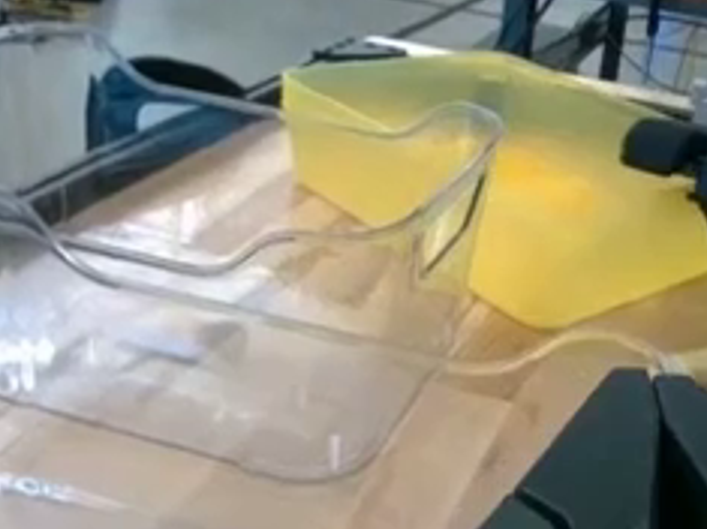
Q1. Determine the distance from the surface at 19,356 to the surface at 524,181. I need it in centimetres.
A1. 35.9 centimeters.

Q2. Determine the distance from the surface at 121,497 to the surface at 287,241. I need it in centimetres.
A2. 22.7 centimeters.

Q3. Determine the distance from the surface at 73,368 to the surface at 434,97. I need it in centimetres.
A3. 33.2 centimeters.

Q4. Less than 100 centimeters from the camera: is that where the surface at 524,181 is? Reply YES or NO.
A4. YES.

